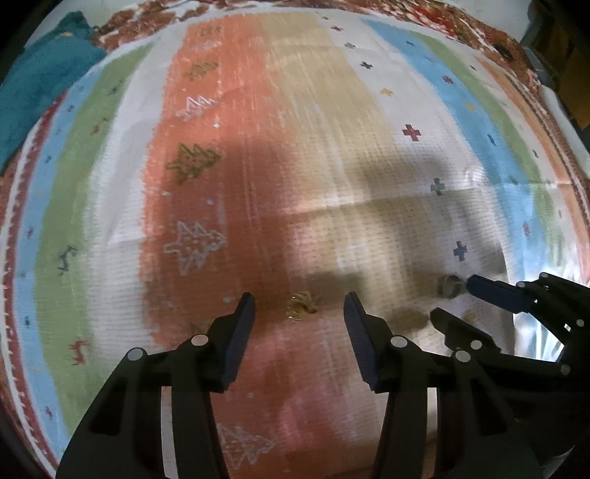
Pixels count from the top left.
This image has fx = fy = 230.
The camera is separated from the striped cloth @ column 332, row 147 by 16.2 cm.
The estimated depth of the small gold ornament @ column 301, row 311 from the camera is 13.0 cm.
The camera sees the surface at column 467, row 235 at a depth of 14.9 cm.
Ranking the surface at column 352, row 165 and the surface at column 336, row 408 by depth, the farther comes out as the surface at column 352, row 165.
The depth at the surface at column 424, row 179 is 15.9 cm.
Seen from the camera, the surface at column 289, row 268 lies at a depth of 13.7 cm.
The estimated distance from the small gold ornament @ column 301, row 311 to the striped cloth @ column 332, row 147 is 12.0 cm.
